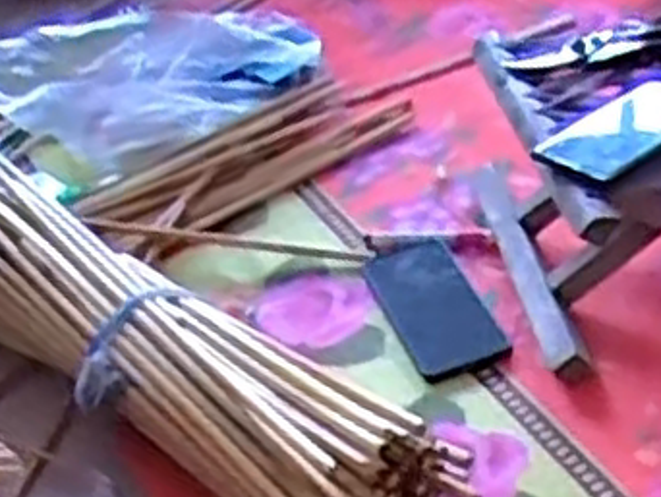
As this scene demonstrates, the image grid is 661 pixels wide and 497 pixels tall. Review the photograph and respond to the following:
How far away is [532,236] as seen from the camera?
107.4 centimetres

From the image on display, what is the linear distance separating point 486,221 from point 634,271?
0.166m

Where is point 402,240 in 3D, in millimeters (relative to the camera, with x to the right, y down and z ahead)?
(64, -7, 1114)

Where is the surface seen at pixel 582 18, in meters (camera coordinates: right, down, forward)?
(0.274, -0.250, 1.362)

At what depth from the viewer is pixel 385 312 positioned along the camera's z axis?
1042 millimetres

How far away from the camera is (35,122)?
125.2cm

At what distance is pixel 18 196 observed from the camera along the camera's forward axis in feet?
3.673

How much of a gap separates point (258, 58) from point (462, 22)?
0.866 feet

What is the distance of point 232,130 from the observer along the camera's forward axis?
122.8 centimetres

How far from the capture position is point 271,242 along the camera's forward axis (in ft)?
3.724

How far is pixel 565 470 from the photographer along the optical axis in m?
0.895

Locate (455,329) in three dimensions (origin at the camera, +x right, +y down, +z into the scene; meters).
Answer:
(0.100, 0.065, 1.013)

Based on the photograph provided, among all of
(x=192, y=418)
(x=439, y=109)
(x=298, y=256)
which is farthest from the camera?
(x=439, y=109)

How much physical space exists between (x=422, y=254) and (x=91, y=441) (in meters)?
0.323

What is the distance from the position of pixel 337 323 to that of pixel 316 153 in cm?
22.8

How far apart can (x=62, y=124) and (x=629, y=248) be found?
571mm

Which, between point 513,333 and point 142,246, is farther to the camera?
point 142,246

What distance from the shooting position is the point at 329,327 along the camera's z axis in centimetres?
105.2

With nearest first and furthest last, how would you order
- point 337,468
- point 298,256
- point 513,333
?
point 337,468 → point 513,333 → point 298,256

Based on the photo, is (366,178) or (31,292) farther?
(366,178)

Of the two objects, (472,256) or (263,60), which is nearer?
(472,256)

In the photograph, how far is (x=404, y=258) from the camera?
1.084 meters

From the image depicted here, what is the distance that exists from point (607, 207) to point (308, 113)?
452mm
